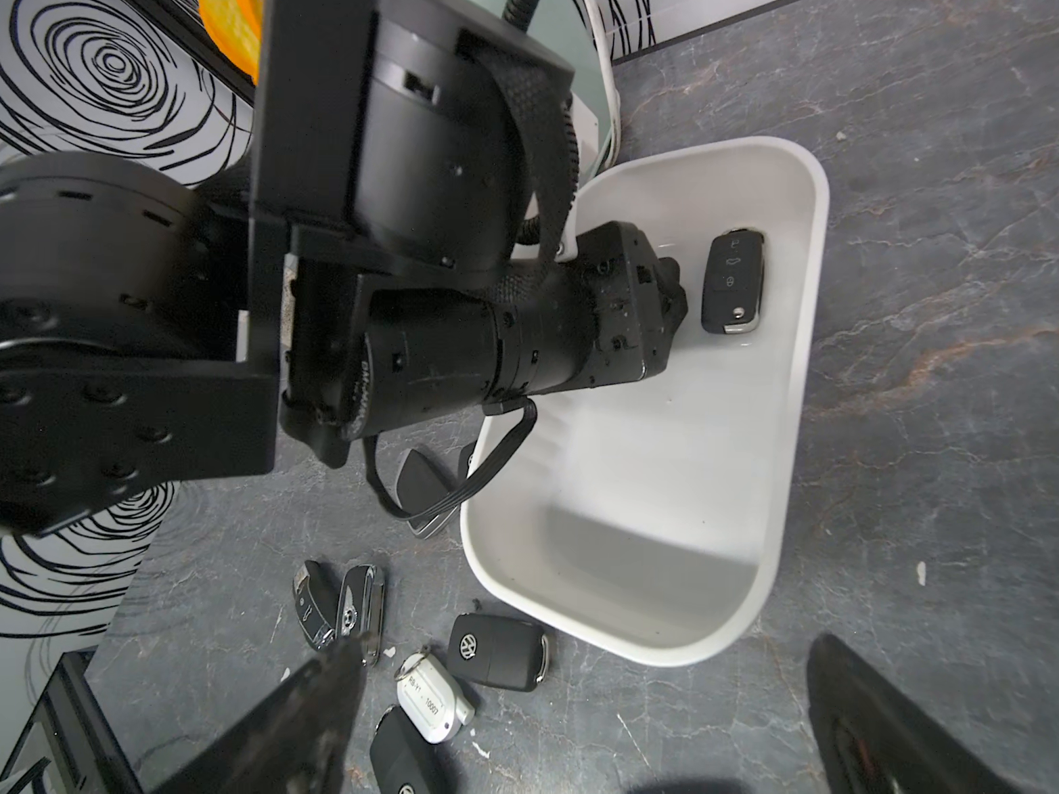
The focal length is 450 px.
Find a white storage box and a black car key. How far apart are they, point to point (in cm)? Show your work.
White storage box: pixel (624, 530), depth ≈ 26.3 cm
Black car key: pixel (732, 279), depth ≈ 27.1 cm
Difference in the image plane ≈ 15.2 cm
Depth difference = 27.1 - 26.3 = 0.8 cm
Total distance = √(difference in the image plane² + depth difference²) = √(15.2² + 0.8²) = 15.2 cm
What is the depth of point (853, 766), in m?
0.080
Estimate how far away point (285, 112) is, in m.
0.100
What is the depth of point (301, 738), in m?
0.073
